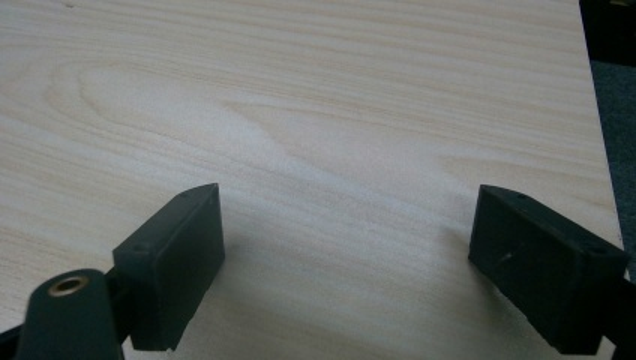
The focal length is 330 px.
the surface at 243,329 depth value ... 94 mm
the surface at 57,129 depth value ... 129 mm
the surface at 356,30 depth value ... 156 mm
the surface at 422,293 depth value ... 98 mm
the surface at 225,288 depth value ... 99 mm
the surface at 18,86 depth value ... 140 mm
